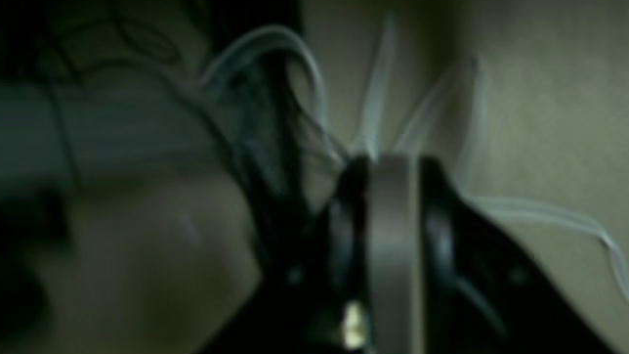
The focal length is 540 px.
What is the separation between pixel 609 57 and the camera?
0.888ft

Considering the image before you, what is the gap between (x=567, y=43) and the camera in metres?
0.28

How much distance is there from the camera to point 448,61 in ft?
0.97

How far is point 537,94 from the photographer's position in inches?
11.18

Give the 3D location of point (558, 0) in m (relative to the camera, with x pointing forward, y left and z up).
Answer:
(0.276, -0.129, 0.094)

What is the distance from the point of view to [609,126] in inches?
10.77

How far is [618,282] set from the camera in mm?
280

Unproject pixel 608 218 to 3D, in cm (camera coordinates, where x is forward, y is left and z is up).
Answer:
(27.8, -16.6, -2.2)

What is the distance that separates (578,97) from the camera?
0.28m

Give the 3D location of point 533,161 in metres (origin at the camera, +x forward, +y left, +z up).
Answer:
(0.288, -0.123, 0.009)

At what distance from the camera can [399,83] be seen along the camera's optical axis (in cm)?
30.6

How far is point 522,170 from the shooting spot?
290mm
